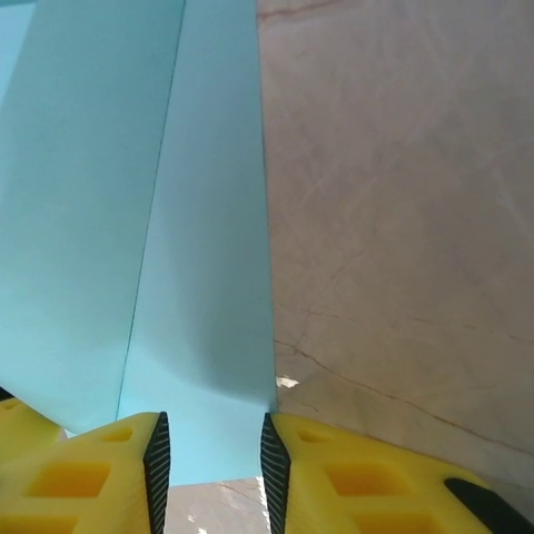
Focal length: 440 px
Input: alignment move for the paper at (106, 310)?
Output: left by 0.027m, up by 0.014m
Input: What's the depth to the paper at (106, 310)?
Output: 0.111m
